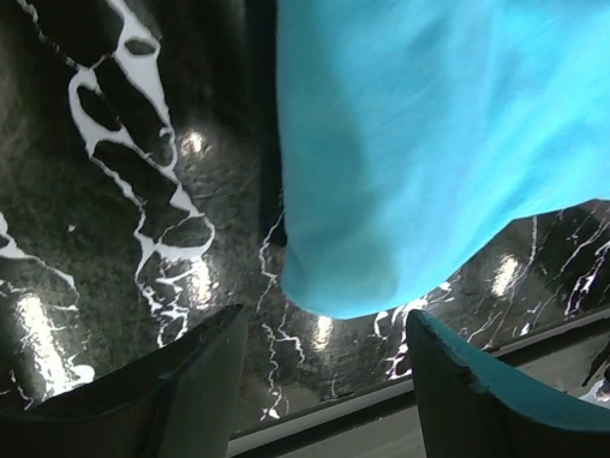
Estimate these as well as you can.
**From the point at (x=60, y=114), how far is the point at (x=277, y=12) (mm)? Tell me briefly.**
64 millimeters

**How far is the point at (x=262, y=209) to the point at (x=537, y=5) (mm)? Answer in a sentence.**
It's about 107 millimeters.

**Find the distance between the point at (x=193, y=23) and the point at (x=491, y=290). Give it in mm. Tell me briefly.**
Around 222 millimeters.

**Depth to the point at (x=193, y=23), please. Give it in mm. Tell me briefly.**
126 millimeters.

**i need the depth for the point at (x=491, y=290)
Give it in mm. Tell me briefly.**
Approximately 272 millimeters.

**Tell me the distance from the viewpoint to the point at (x=60, y=114). Give it in mm. Tell me briefly.**
126 millimeters or so.

**camera to the point at (x=537, y=5) distance pls
Give it in mm. Answer in a sentence.**
Its depth is about 134 millimeters.

